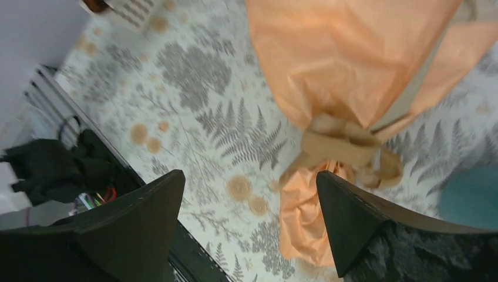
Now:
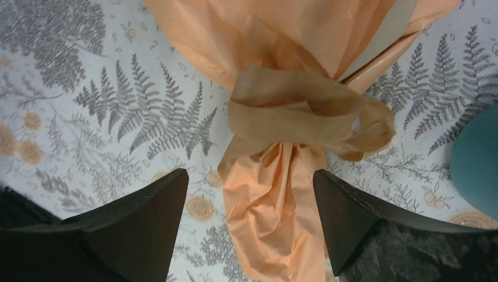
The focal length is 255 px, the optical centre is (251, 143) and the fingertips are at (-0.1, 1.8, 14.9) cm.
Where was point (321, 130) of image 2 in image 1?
[354, 155]
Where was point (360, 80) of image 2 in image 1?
[382, 135]
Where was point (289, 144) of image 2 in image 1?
[334, 163]
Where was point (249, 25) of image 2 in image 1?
[323, 94]
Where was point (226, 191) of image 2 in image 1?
[284, 191]
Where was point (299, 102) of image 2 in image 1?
[344, 137]
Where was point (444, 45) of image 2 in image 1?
[439, 127]
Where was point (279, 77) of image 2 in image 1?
[336, 121]
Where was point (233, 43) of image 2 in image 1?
[312, 102]
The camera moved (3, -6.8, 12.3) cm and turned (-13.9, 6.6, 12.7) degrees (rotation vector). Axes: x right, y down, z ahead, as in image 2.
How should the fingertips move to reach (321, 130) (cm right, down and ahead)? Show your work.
In image 1: (354, 155)
Lens distortion: small
Without the rotation = (354, 155) rotated by (13.9, -6.6, -12.7) degrees = (317, 74)
Parallax in y = 74 − 130 = -56 px
Pixels from centre = 74 − 143 = -69 px
Depth = (focal length × move down − pixels from centre × move ahead) / parallax = (255 × (-6.8) − (-69) × 12.3) / (-56) = (-1734 − (-848.7)) / (-56) = -885.3 / (-56) = 15.8 cm
Right of the camera = (x − centre x) × depth / focal length = (321 − 251) × 15.8 / 255 = 4.3 cm
Down from the camera = (y − centre y) × depth / focal length = (130 − 143) × 15.8 / 255 = -0.8 cm
Offset = (right, down, depth) − fingertips = (4.3, -0.8, 15.8) − (-0.1, 1.8, 14.9) = (4.4, -2.6, 0.9) cm
If I closed now, would that point be between the fingertips? no
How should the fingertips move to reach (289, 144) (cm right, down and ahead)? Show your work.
In image 1: (334, 163)
Lens distortion: small
Without the rotation = (334, 163) rotated by (13.9, -6.6, -12.7) degrees = (299, 86)
Parallax in y = 86 − 144 = -58 px
Pixels from centre = 86 − 143 = -57 px
Depth = (focal length × move down − pixels from centre × move ahead) / parallax = (255 × (-6.8) − (-57) × 12.3) / (-58) = (-1734 − (-701.1)) / (-58) = -1032.9 / (-58) = 17.8 cm
Right of the camera = (x − centre x) × depth / focal length = (289 − 251) × 17.8 / 255 = 2.7 cm
Down from the camera = (y − centre y) × depth / focal length = (144 − 143) × 17.8 / 255 = 0.1 cm
Offset = (right, down, depth) − fingertips = (2.7, 0.1, 17.8) − (-0.1, 1.8, 14.9) = (2.8, -1.7, 2.9) cm
If I closed now, would that point be between the fingertips? no
